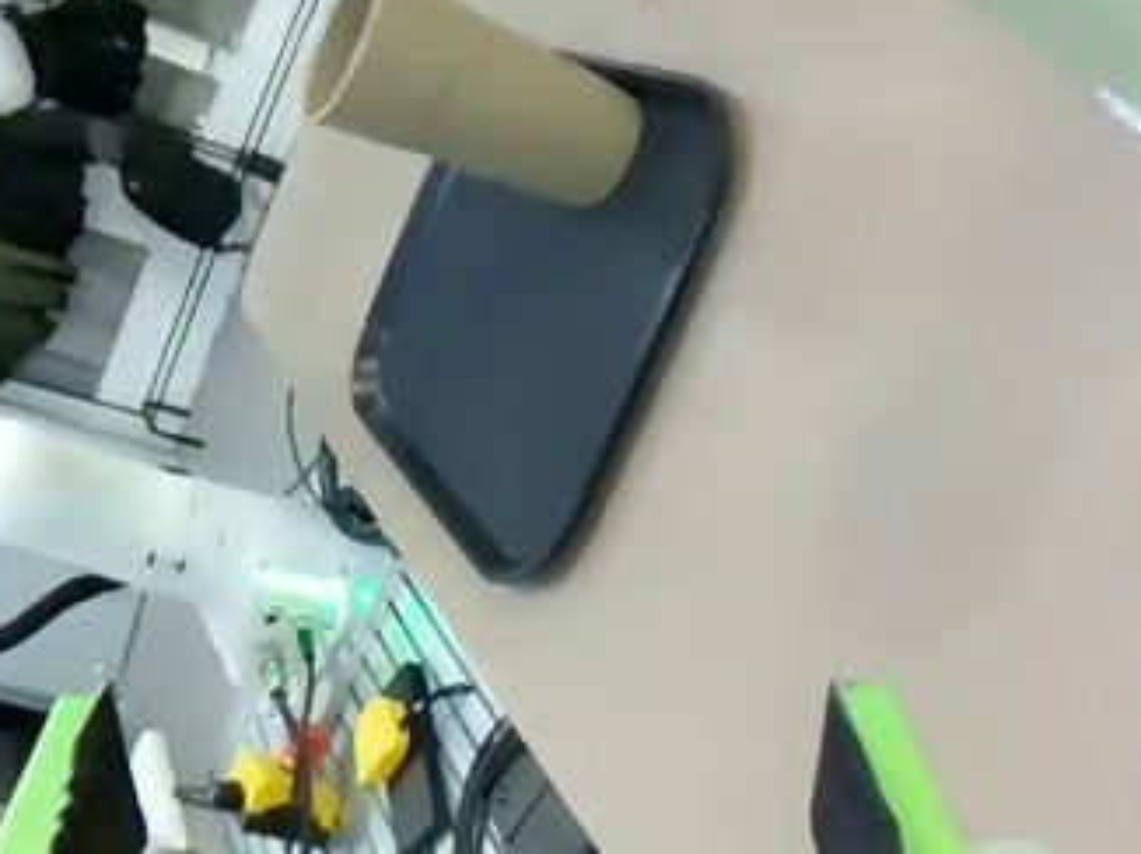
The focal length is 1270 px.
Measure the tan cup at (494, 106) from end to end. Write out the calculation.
Actual span ~ 16.6 cm
Edge pixels: (328, 35), (627, 163)
Span in pixels = sqrt((627 - 328)**2 + (163 - 35)**2) = 325 px
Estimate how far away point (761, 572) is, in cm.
46.4
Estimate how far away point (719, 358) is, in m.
0.528
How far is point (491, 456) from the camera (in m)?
0.681
